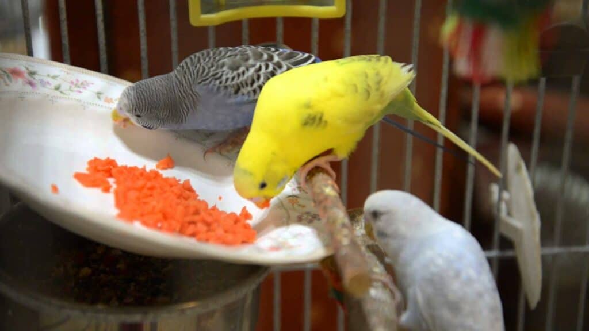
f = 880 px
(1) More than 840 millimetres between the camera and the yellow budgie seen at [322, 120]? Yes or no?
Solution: No
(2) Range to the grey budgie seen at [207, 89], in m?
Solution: 0.49 metres, roughly.
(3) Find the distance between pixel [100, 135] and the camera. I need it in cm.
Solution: The depth is 50 centimetres.
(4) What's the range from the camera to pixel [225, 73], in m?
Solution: Looks like 0.49 metres.
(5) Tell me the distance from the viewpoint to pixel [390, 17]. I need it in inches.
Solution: It's about 22 inches away.
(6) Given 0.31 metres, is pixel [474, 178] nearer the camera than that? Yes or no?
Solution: No
